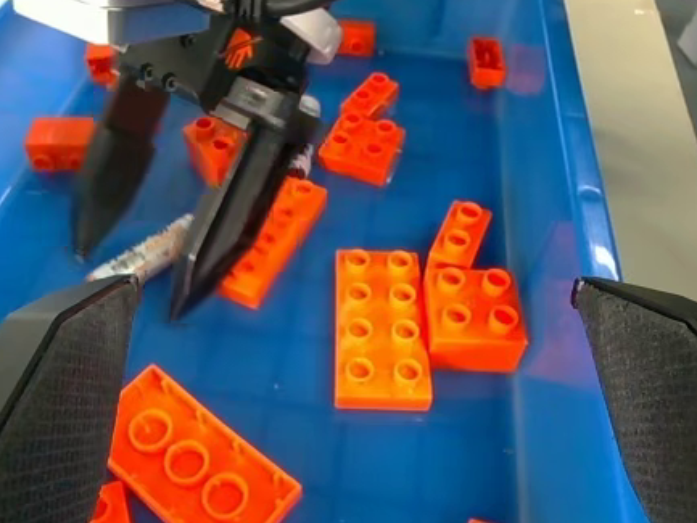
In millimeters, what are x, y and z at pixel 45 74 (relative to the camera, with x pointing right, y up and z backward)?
(-137, 85, -273)

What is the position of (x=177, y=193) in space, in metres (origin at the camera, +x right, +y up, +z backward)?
(-0.072, 0.028, -0.262)

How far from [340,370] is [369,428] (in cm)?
2.0

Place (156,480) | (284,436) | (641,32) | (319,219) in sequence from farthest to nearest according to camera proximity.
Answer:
(641,32) → (319,219) → (284,436) → (156,480)

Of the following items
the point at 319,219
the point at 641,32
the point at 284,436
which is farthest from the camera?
the point at 641,32

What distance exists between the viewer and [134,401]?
18.9cm

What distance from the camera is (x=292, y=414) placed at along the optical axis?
0.668 feet

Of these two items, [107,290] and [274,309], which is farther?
[274,309]

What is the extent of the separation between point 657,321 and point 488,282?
0.13 m

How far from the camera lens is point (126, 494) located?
0.18 metres

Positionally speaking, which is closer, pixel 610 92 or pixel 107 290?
pixel 107 290

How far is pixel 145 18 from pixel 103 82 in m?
0.16

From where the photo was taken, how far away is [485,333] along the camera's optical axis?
0.669 ft

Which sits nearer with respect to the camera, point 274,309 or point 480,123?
point 274,309

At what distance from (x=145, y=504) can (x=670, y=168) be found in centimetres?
25.4

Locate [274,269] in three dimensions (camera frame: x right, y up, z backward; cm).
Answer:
(-2.7, -0.3, -23.2)

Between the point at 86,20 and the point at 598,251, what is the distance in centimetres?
14.8

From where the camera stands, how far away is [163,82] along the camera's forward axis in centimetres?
20.7

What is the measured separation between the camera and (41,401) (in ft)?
0.21

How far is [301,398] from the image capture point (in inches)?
8.17

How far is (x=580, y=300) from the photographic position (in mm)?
105

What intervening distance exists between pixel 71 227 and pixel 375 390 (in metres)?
0.13

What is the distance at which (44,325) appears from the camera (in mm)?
72
